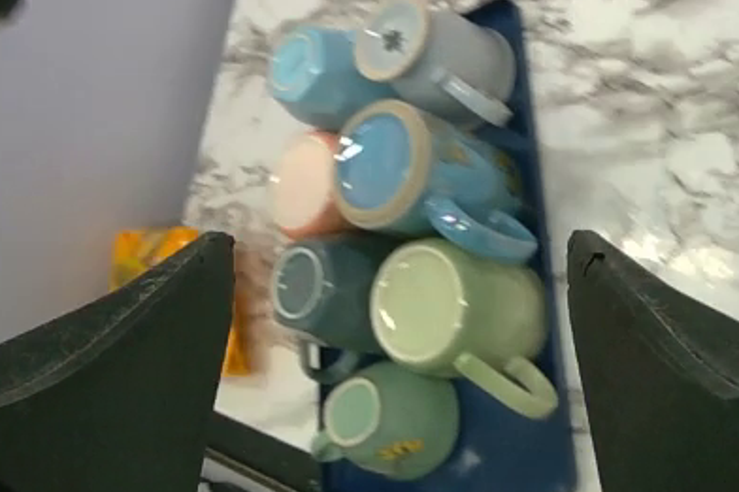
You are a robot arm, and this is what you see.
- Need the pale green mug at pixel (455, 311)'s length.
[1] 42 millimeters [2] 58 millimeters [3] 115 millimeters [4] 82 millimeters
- [3] 115 millimeters
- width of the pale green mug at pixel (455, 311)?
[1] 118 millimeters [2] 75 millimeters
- [2] 75 millimeters
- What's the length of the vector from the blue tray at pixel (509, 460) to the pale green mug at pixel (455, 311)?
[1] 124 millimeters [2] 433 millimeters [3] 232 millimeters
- [1] 124 millimeters
